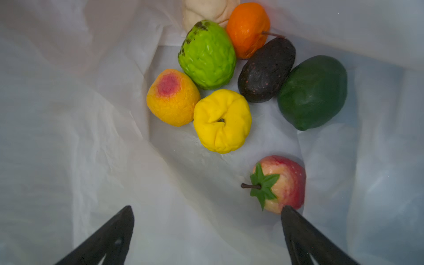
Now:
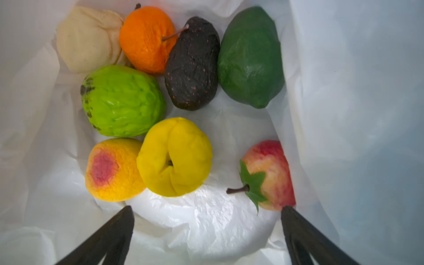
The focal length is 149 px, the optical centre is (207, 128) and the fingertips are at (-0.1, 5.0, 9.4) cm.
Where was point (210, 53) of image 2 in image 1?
[287, 67]
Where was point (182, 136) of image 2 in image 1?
[242, 108]
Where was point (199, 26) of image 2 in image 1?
[287, 45]
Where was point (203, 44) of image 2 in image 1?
[286, 59]
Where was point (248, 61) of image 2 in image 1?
[314, 93]
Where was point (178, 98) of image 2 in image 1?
[250, 84]
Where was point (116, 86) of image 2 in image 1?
[218, 42]
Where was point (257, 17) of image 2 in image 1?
[334, 67]
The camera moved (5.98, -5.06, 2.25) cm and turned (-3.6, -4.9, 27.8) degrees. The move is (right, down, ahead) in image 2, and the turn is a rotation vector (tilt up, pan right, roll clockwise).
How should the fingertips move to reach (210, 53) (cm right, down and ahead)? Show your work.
In image 1: (287, 67)
Lens distortion: small
With the camera's turn undone = (287, 67) rotated by (3.6, 4.9, -27.8) degrees = (263, 17)
Disparity in x = 263 - 210 = 53 px
Pixels from centre = 263 - 207 = 56 px
Depth = (focal length · move right - pixels from centre · move ahead) / disparity = (149 · 5.98 - 56 · 2.25) / 53 = (891.02 - 126) / 53 = 765.02 / 53 = 14.4 cm
Right of the camera ≈ 0.3 cm
Down from the camera ≈ -6.7 cm
From the fingertips = (right, down, depth) - fingertips = (0.3, -6.7, 14.4) - (-0.1, 5.0, 9.4) = (0.4, -11.7, 5.0) cm
Would the fingertips close on that exact spot? no
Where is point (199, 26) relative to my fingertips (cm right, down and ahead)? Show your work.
In image 1: (287, 45)
Lens distortion: small, but non-square pixels can throw off triangulation
Depth by eye ≈ 14.1 cm
Right of the camera ≈ -0.7 cm
Down from the camera ≈ -9.0 cm
From the fingertips = (right, down, depth) - fingertips = (-0.7, -9.0, 14.1) - (-0.1, 5.0, 9.4) = (-0.6, -14.0, 4.7) cm
Would the fingertips close on that exact spot? no
